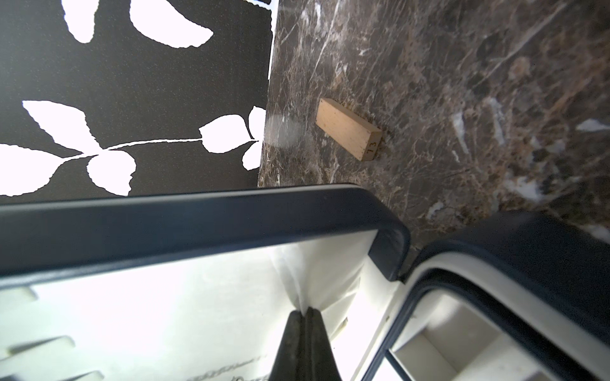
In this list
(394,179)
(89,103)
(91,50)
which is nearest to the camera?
(394,179)

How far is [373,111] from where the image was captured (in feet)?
0.574

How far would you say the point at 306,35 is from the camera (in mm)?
235

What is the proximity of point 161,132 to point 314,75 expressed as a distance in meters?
0.260

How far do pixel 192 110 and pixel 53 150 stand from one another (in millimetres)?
190

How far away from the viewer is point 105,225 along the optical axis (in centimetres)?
6.5

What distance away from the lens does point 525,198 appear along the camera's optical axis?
0.105m

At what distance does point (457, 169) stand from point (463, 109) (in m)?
0.032

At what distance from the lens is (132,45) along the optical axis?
0.257 m

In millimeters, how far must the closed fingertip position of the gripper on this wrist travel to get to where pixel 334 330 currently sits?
43

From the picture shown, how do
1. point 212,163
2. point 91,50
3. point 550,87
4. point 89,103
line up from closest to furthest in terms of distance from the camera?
point 550,87, point 91,50, point 89,103, point 212,163

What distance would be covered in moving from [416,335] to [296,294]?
2.39 inches

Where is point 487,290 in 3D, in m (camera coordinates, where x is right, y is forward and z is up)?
(0.058, 0.067, -0.027)

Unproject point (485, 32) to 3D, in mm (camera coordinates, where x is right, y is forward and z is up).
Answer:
(93, 108, 78)

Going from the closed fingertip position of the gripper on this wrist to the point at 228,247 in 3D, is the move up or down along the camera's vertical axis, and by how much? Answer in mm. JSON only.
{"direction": "up", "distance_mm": 35}

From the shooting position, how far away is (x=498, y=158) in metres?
0.111

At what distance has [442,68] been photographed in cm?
12.7

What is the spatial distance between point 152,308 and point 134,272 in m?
0.021

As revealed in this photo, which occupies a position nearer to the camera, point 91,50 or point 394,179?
point 394,179

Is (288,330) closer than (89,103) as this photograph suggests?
Yes

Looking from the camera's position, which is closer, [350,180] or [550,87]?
[550,87]

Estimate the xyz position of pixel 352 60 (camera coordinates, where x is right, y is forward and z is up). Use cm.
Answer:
(4.4, 18.5, 11.0)

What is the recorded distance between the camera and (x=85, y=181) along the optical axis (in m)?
0.340

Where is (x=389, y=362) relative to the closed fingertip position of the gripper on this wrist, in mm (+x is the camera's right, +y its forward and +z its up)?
(41, 6, -23)

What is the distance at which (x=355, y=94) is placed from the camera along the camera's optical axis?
0.188m

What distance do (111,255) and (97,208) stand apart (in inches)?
0.75

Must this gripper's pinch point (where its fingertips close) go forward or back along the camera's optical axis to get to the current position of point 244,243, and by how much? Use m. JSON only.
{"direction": "back", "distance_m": 0.023}
